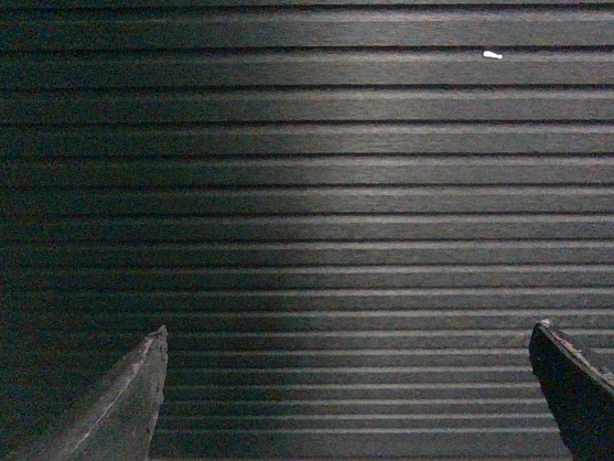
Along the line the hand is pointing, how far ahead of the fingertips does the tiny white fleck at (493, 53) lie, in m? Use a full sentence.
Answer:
Ignoring sideways offset, the tiny white fleck at (493, 53) is ahead of the fingertips along the gripper's axis by 0.214 m.
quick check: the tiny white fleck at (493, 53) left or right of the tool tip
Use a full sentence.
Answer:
The tiny white fleck at (493, 53) lies to the gripper's right.
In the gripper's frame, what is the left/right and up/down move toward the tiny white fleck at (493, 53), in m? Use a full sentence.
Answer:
The in-plane displacement from the gripper axis to the tiny white fleck at (493, 53) amounts to 0.102 m to the right and 0.036 m up.
